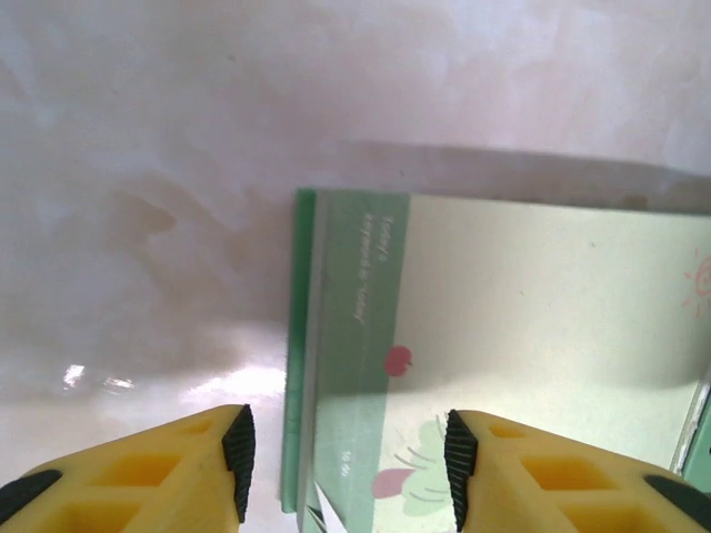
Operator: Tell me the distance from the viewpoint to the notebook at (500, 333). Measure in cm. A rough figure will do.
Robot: Depth: 11cm.
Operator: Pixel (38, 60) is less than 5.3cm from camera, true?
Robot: No.
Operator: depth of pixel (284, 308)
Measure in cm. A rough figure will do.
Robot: 11cm from the camera.
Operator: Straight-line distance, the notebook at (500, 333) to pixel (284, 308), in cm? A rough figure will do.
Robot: Best guess: 5cm.
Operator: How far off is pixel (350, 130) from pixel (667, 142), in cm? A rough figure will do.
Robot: Just about 9cm.
